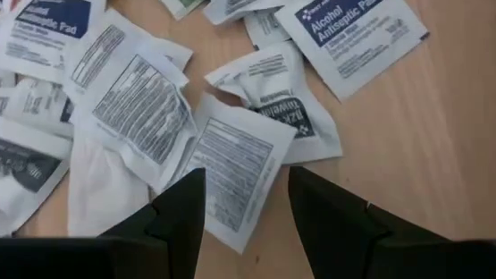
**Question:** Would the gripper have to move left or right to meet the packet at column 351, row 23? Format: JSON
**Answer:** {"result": "right"}

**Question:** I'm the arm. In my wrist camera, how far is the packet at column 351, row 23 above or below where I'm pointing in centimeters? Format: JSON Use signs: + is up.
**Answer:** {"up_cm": 5.4}

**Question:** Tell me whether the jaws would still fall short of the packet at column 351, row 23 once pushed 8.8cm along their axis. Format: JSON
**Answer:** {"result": false}

